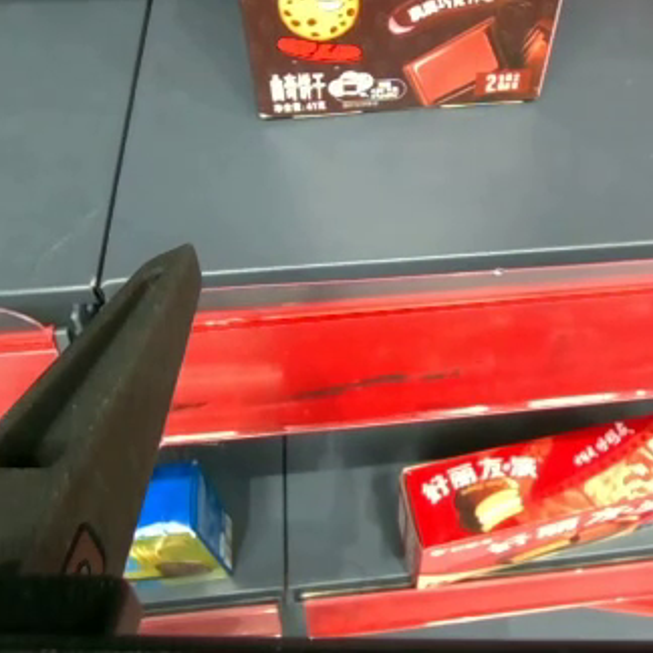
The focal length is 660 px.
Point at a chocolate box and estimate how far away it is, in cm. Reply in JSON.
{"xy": [400, 17], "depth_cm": 18.4}
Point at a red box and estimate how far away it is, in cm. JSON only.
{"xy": [506, 502], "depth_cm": 45.0}
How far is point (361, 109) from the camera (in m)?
0.21
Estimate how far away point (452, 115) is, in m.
0.21
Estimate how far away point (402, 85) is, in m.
0.20
